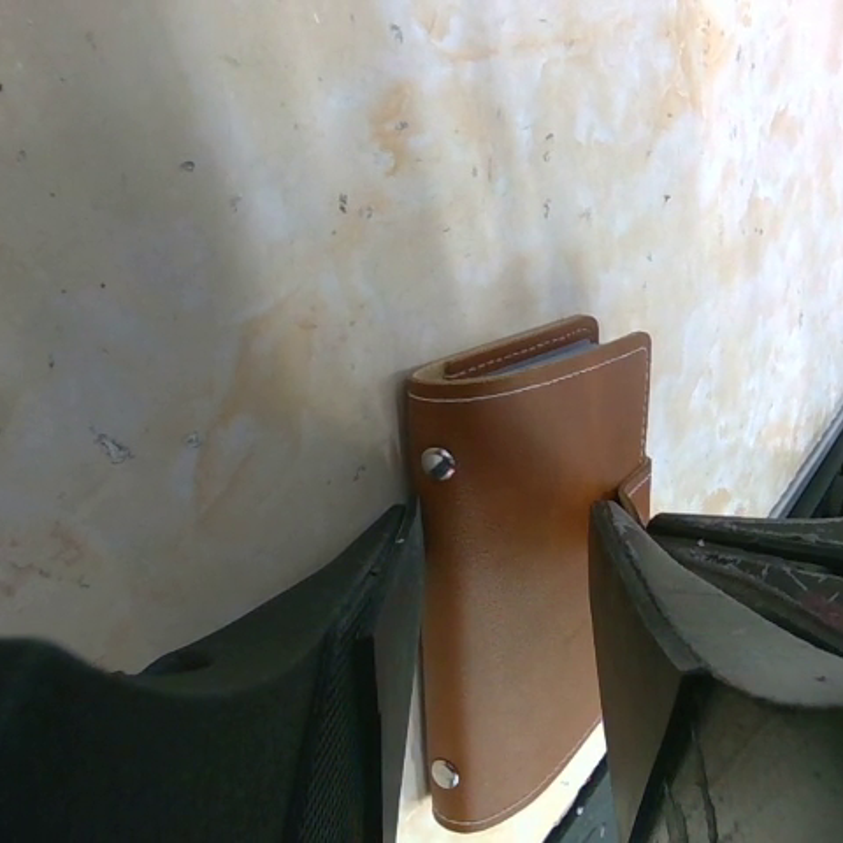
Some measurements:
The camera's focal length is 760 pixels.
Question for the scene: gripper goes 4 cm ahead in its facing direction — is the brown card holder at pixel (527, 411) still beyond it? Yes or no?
no
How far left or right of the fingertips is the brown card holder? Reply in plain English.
Should be 0.5 cm right.
